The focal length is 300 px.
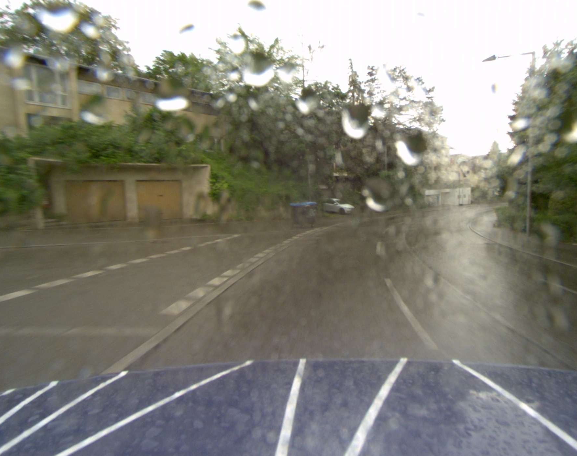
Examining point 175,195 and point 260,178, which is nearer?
point 175,195

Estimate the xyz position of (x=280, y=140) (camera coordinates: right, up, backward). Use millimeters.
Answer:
(-559, 6949, -23412)

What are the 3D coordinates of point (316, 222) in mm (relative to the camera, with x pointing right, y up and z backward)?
(1576, 331, -16399)

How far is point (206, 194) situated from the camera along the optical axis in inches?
686

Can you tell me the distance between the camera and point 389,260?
27.1 feet

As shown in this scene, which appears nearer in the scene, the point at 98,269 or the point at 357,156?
the point at 98,269

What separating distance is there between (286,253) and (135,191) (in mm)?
10514

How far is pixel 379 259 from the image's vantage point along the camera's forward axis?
8375 mm

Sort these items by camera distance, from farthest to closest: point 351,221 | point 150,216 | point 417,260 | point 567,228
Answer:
point 351,221 → point 150,216 → point 567,228 → point 417,260

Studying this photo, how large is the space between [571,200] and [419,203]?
3191 centimetres

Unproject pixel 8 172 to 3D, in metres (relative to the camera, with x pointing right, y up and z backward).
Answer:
(-10.72, 2.15, -11.91)

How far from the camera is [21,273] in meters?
6.54

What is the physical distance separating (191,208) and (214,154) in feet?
19.4

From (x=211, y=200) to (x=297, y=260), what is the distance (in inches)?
399

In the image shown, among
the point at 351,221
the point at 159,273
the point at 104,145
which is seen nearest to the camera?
the point at 159,273

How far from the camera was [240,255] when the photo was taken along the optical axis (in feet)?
30.0

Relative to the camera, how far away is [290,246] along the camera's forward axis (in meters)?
10.9

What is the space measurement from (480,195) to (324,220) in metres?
62.4

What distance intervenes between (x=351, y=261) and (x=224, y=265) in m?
3.37

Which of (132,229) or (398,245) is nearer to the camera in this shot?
(398,245)

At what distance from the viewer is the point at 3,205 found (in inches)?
432

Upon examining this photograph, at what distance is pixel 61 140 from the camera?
13467 millimetres

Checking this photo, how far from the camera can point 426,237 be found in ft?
41.3
